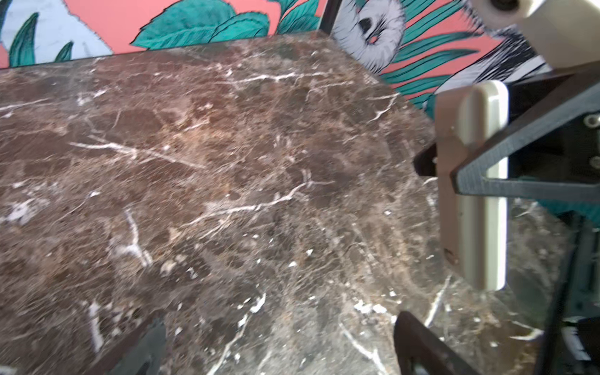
Which one is closer up, pixel (246, 296) or pixel (24, 38)? -> pixel (246, 296)
closer to camera: pixel (5, 75) or pixel (124, 227)? -> pixel (124, 227)
Let me know the depth of pixel (98, 147). Answer in millimeters. -> around 287mm
At what distance from the camera does pixel (123, 239) appear? Answer in millimeters. -> around 239mm
Pixel (75, 12) — depth? Answer in millimeters. -> around 352mm
